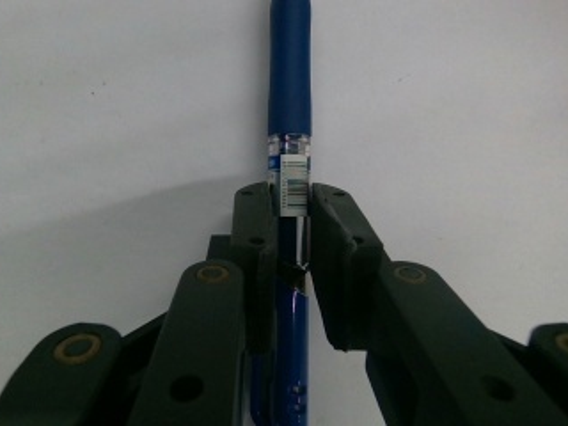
<question>How far is it from the pen seen at [290, 107] over to pixel [281, 343]?
[1] 9.6 centimetres
[2] 5.5 centimetres</question>
<answer>2</answer>
<question>Which would the camera see as farther away: pixel [433, 32] or the pen seen at [290, 107]?
[1] the pen seen at [290, 107]
[2] pixel [433, 32]</question>
<answer>2</answer>
<question>Pixel [192, 130] or pixel [391, 290], farther from camera?
[1] pixel [192, 130]
[2] pixel [391, 290]</question>
<answer>1</answer>
